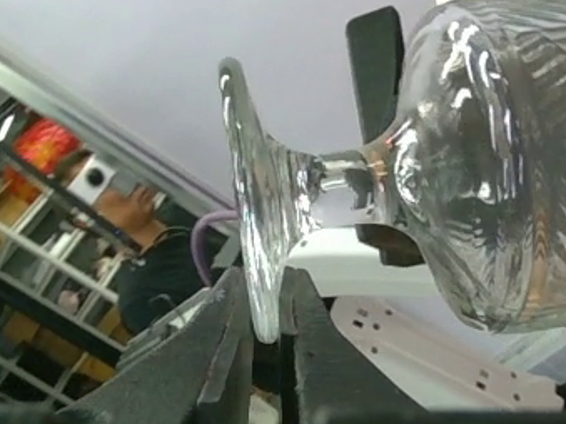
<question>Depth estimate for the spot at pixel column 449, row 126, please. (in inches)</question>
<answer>Approximately 5.2 inches.</answer>
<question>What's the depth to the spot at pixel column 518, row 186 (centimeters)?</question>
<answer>Approximately 12.3 centimeters.</answer>
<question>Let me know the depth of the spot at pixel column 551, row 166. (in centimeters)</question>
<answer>Approximately 12.1 centimeters.</answer>
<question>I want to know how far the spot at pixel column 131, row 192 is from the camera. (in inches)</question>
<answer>Approximately 36.4 inches.</answer>
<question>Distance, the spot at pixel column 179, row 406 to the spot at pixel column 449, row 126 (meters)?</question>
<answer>Approximately 0.077 meters.</answer>
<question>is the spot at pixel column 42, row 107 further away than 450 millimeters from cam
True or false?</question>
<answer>True.</answer>
